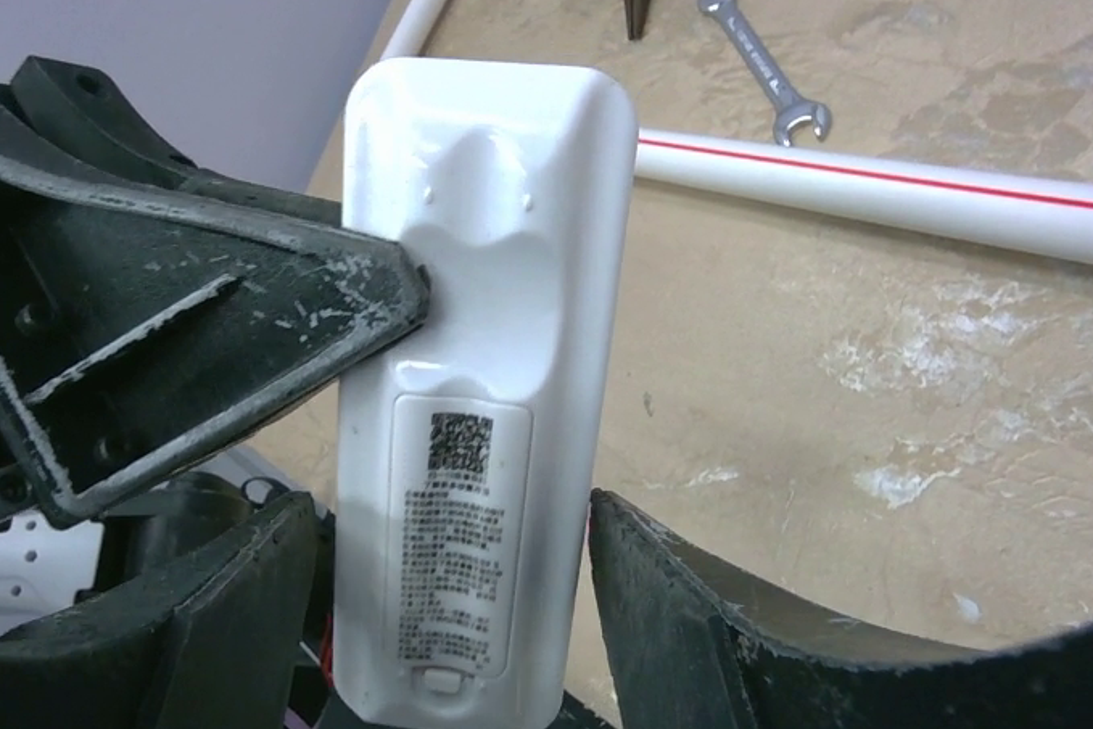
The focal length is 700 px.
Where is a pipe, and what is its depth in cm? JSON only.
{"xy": [1053, 218], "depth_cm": 23.0}
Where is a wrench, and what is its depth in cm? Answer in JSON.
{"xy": [797, 111], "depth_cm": 33.2}
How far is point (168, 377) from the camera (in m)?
0.134
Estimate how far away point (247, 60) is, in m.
0.622
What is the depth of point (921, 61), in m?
0.302
